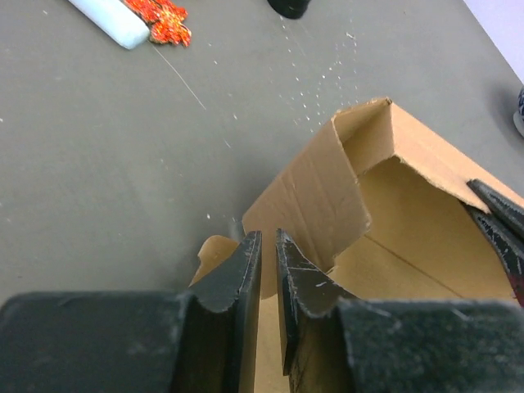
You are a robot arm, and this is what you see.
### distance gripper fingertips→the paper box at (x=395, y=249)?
About 125 mm.

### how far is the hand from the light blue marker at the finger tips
About 173 mm.

